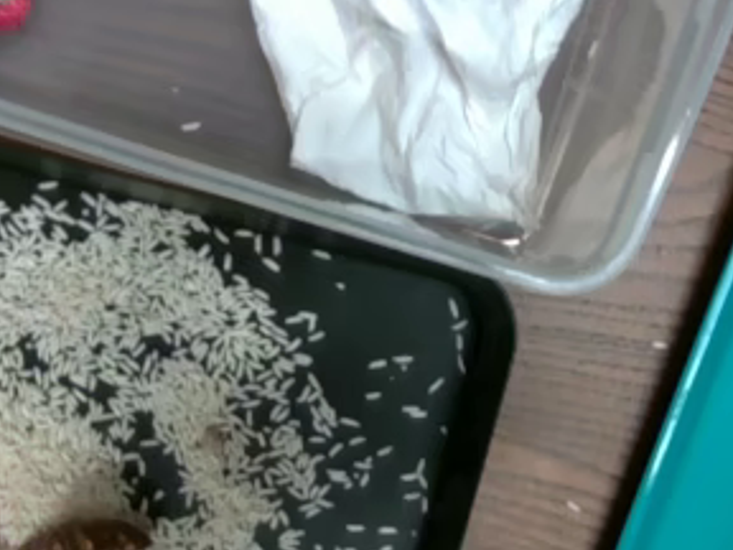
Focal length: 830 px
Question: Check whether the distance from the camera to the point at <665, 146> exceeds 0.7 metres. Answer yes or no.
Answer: no

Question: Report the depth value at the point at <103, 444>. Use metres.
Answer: approximately 0.304 metres

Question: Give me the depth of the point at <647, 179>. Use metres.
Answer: approximately 0.283 metres

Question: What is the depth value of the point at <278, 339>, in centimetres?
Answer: approximately 30.0 centimetres

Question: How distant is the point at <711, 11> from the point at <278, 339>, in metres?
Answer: approximately 0.189 metres

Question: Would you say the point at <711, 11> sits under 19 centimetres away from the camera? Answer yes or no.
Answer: no

